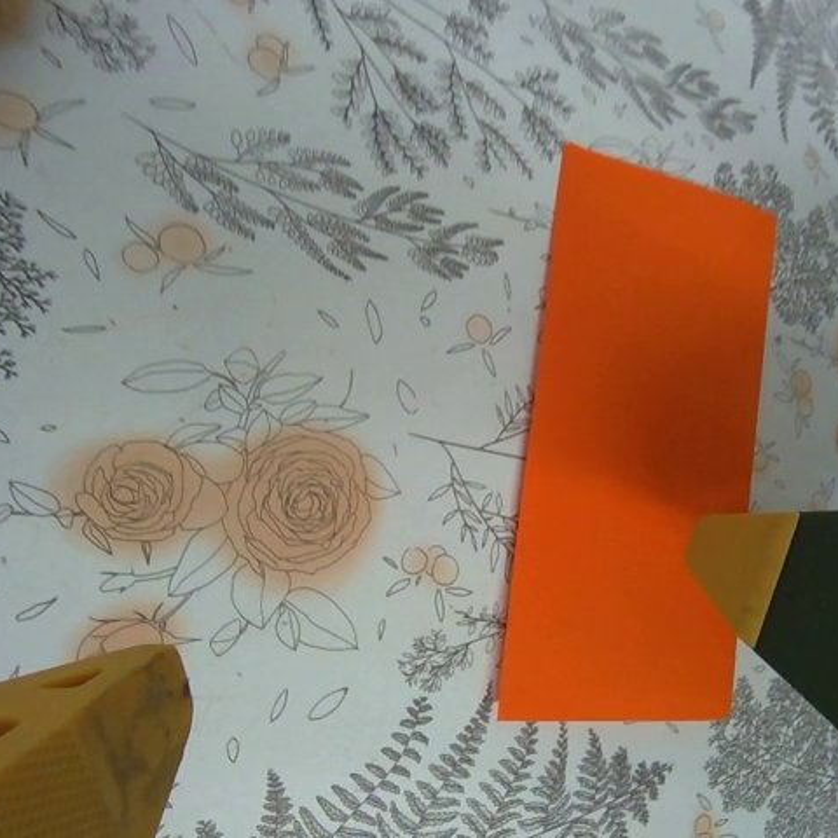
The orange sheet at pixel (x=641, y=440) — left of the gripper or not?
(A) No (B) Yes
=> (A) No
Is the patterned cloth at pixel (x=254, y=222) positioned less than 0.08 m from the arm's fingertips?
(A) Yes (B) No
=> (B) No
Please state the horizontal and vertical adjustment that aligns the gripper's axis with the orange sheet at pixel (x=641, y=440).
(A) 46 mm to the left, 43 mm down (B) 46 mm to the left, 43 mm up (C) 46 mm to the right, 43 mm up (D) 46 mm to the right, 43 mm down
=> (D) 46 mm to the right, 43 mm down
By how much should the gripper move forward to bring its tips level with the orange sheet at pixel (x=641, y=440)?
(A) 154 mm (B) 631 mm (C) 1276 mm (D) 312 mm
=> (A) 154 mm
